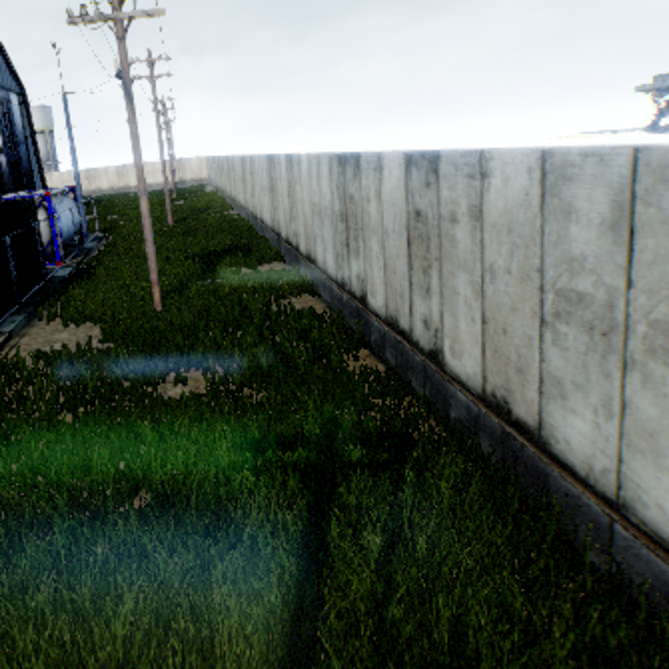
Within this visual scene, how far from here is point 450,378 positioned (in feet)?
29.4

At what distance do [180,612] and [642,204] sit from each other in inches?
181

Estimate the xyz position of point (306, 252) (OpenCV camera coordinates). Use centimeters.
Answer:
(-89, -235, 1828)

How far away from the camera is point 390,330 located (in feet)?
37.0

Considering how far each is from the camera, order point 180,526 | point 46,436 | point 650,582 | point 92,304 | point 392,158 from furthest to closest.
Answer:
point 92,304
point 392,158
point 46,436
point 180,526
point 650,582

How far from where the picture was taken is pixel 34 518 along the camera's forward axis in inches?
277

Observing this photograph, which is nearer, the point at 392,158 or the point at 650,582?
the point at 650,582

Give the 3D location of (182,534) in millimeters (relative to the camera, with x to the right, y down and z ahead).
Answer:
(-1600, 2072, 6542)

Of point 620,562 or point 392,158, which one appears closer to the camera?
point 620,562

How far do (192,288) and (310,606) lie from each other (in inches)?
528

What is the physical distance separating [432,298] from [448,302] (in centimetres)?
56

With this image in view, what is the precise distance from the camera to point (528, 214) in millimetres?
6491

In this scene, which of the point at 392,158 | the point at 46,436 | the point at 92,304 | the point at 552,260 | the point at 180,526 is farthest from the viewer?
the point at 92,304

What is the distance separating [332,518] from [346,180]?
8159mm

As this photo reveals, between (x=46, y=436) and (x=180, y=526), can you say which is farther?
(x=46, y=436)

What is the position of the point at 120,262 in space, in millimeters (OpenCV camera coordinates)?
(-8498, -2856, 24196)

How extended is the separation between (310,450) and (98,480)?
2.76 m

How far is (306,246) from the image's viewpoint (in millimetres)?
18160

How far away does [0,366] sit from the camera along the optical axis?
1215 cm

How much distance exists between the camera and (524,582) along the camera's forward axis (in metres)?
5.71

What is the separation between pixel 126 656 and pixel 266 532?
5.52ft

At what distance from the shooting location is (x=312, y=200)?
1650 centimetres

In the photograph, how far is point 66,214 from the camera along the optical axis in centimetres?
2795
